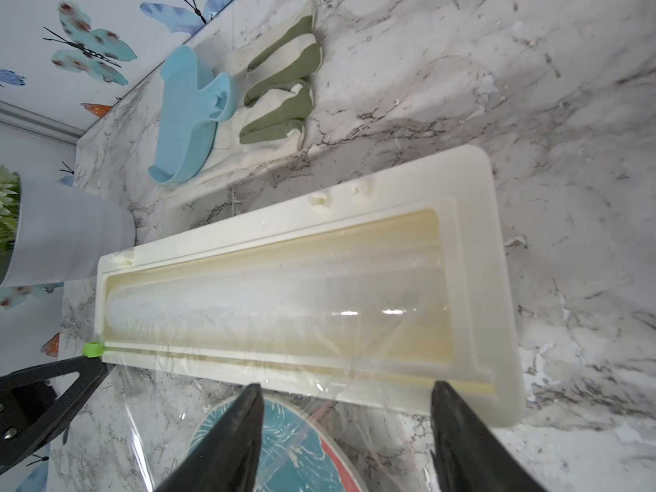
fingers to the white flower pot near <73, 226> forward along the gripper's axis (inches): 10
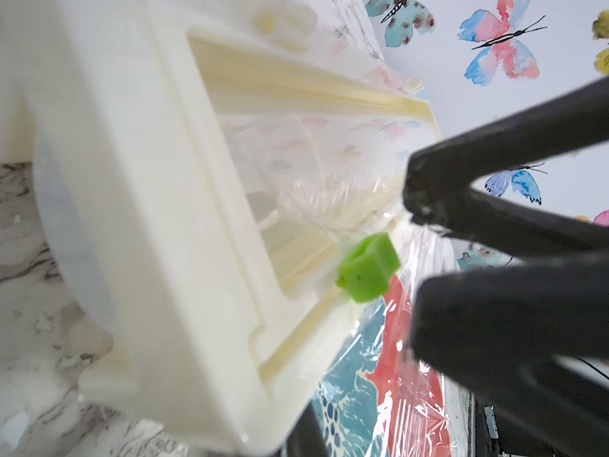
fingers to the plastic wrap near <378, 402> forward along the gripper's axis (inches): 3
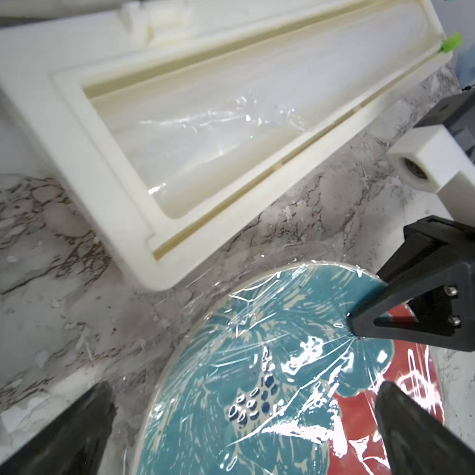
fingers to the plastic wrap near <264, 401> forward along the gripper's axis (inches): 2
